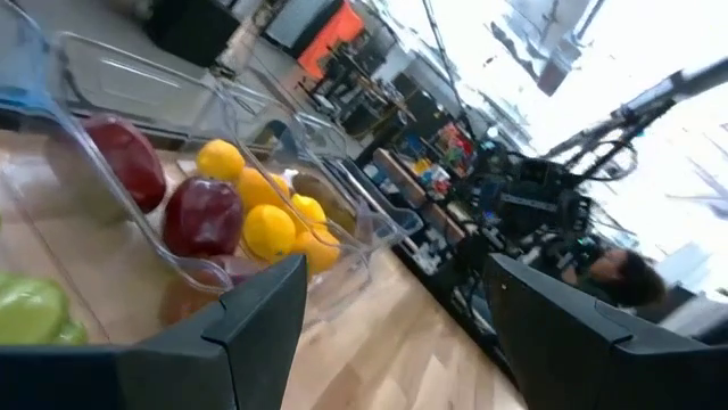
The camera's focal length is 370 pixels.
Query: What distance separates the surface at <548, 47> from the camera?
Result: Around 4.52 metres.
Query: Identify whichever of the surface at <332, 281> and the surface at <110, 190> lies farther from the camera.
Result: The surface at <332, 281>.
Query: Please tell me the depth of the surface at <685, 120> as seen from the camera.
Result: Around 3.94 metres.
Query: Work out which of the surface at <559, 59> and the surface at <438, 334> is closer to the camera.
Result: The surface at <438, 334>.
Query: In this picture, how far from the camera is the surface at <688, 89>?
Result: Around 2.35 metres.
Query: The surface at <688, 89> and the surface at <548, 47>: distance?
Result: Around 2.50 metres.
